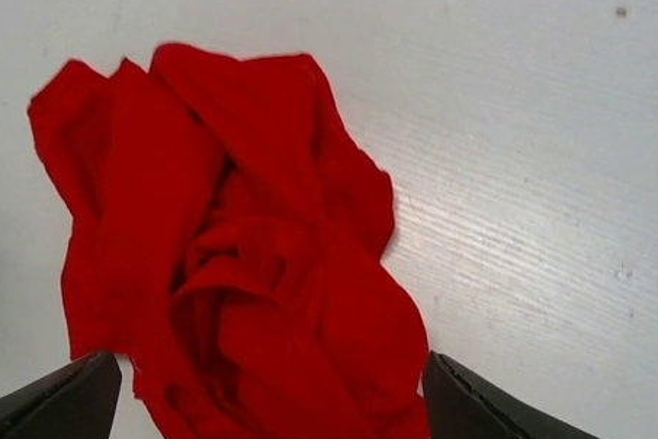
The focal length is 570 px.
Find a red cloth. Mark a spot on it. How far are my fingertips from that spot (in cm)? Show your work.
Where the fingertips would meet: pixel (269, 367), depth ≈ 14.9 cm
Red cloth: pixel (227, 204), depth ≈ 32.8 cm
Ahead = object depth - fingertip depth = 32.8 - 14.9 = 17.9 cm
Right of the fingertips ≈ -3.2 cm
Down from the fingertips ≈ -7.4 cm
Straight-line distance = √(ahead² + right² + down²) = √(17.9² + (-3.2)² + (-7.4)²) = 19.6 cm
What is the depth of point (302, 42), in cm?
38.8
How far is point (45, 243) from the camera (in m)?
0.430
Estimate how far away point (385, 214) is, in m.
0.348
